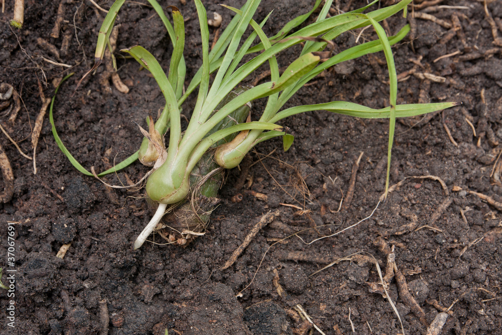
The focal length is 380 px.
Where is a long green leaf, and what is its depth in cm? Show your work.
Location: (365, 110)
Opposite edges: (270, 119), (457, 104)
Size in pixels = √((457 - 270)² + (119 - 104)²) = 188 px
Real size ≈ 8.0 cm
Depth = focal length · real size / size in pixels = 380 · 8.0 / 188 = 16.2 cm
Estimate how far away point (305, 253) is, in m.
0.181
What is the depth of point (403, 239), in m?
0.184
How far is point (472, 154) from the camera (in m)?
0.201
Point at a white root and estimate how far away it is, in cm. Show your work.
Location: (150, 226)
Opposite edges: (134, 249), (165, 203)
Size in pixels = √((165 - 134)² + (249 - 203)²) = 55 px
Real size ≈ 2.4 cm
Depth = focal length · real size / size in pixels = 380 · 2.4 / 55 = 16.6 cm
